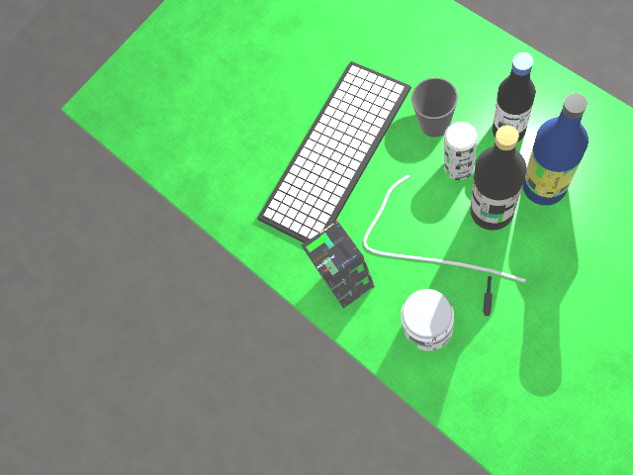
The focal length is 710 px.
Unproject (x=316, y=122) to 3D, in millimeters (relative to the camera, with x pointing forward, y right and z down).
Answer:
(1336, -1, -217)

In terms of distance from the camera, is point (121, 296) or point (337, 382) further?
point (121, 296)

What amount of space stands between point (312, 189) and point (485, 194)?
1.112ft

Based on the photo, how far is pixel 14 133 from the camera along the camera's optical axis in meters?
2.453

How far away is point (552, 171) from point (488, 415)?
1.314 feet

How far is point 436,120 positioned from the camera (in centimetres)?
121.3

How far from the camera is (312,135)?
132.6 centimetres

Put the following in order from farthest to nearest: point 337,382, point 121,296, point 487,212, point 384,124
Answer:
point 121,296
point 337,382
point 384,124
point 487,212

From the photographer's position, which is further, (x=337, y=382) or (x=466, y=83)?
(x=337, y=382)

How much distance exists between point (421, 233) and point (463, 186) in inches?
4.47

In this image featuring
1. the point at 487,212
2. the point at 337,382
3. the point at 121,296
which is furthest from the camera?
the point at 121,296

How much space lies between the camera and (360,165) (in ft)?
4.247

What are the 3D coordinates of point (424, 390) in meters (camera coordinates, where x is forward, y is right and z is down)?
(1.170, 0.179, 0.253)

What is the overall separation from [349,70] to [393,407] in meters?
1.011

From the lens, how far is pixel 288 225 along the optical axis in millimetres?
1280

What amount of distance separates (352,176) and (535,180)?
1.053 feet

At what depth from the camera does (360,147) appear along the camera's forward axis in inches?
51.25

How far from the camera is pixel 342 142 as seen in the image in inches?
51.73

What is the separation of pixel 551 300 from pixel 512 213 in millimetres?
158

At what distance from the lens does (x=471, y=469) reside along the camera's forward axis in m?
1.886

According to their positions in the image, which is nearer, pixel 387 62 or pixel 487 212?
pixel 487 212

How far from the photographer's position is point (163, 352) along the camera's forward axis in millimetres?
2125

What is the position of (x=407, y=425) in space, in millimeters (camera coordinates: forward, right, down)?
(1946, 251, 515)
